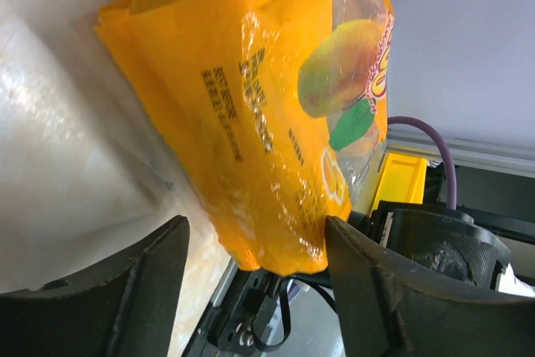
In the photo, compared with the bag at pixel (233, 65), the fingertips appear lower.
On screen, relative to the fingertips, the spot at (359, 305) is lower.
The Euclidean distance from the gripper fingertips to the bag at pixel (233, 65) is 8.0 centimetres.
